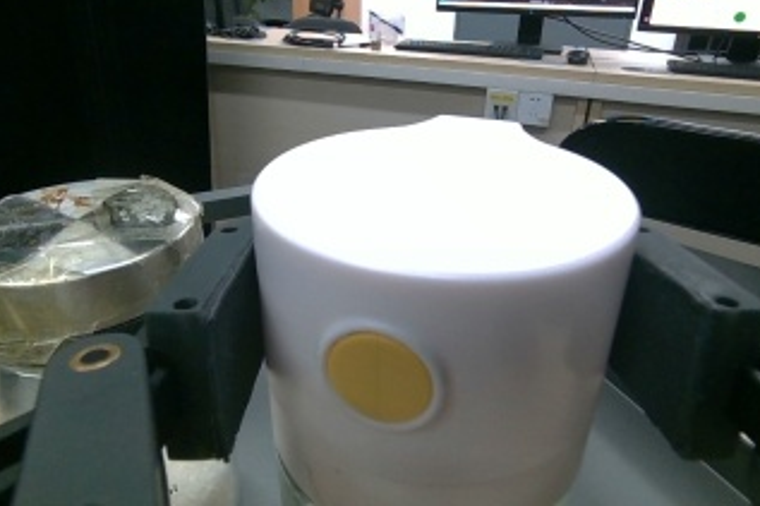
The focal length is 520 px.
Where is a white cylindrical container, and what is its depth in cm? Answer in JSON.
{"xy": [444, 231], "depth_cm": 6.9}
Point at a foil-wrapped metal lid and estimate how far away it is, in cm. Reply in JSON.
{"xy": [53, 264], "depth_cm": 12.9}
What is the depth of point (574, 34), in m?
1.755
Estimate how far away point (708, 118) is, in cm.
130.7
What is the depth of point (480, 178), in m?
0.083
